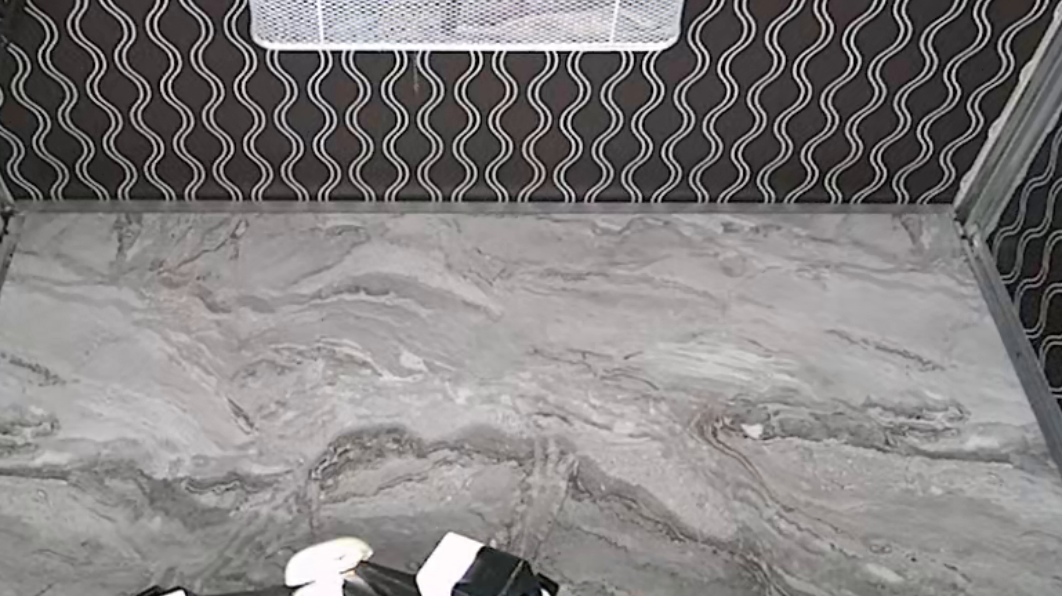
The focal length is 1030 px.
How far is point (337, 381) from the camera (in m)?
1.078
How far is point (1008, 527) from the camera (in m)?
0.971
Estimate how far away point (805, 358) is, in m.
1.097
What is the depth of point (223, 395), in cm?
106.4
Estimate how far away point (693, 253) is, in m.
1.190
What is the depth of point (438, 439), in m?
1.033
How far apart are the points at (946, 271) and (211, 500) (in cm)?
84.9
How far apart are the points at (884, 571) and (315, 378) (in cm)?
57.9
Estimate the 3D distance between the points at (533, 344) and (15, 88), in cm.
63.9
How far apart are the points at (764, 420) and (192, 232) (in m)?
0.672
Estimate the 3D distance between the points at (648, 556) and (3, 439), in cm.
64.2
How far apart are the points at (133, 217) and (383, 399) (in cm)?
39.4
